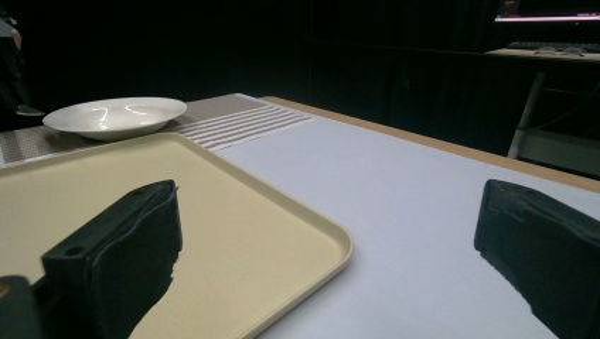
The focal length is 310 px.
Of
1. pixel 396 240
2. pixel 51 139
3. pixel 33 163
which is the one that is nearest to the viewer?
pixel 396 240

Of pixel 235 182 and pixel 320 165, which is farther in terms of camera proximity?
pixel 320 165

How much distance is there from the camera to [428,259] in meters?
0.252

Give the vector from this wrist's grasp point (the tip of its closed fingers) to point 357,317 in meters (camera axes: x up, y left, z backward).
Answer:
(-0.091, -0.029, -0.089)

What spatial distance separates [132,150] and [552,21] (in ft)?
5.436

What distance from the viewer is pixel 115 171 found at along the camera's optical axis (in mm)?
381

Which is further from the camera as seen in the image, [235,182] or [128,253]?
[235,182]

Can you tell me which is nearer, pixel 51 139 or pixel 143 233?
pixel 143 233

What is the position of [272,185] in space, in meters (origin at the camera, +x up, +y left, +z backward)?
(-0.018, 0.029, -0.328)

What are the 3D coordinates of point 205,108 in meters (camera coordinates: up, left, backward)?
(0.132, 0.201, -0.660)

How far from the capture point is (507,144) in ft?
5.282

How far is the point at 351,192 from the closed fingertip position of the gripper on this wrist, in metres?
0.243

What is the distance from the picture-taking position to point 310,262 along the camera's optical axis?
0.799 feet

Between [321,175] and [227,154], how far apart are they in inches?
5.72

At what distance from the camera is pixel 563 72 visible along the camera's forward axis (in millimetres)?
870

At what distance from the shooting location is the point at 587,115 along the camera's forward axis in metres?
1.452

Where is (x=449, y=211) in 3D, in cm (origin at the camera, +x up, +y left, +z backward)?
(-4.4, -15.5, -31.7)

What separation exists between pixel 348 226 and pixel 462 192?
0.508 feet

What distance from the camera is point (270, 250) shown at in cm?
25.5

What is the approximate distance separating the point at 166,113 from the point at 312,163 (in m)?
0.312

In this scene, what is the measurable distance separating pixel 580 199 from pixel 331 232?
0.980 ft

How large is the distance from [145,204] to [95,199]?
31.2cm

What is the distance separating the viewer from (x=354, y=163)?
420 millimetres

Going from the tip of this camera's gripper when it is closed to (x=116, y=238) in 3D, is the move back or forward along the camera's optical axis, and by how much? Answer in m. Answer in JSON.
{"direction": "back", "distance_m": 0.054}

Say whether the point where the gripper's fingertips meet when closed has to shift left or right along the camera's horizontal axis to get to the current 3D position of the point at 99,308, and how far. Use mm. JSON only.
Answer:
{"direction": "left", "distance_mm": 44}

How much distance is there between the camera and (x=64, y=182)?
0.355 meters

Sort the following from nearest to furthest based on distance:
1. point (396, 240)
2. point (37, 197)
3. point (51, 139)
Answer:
point (396, 240) → point (37, 197) → point (51, 139)
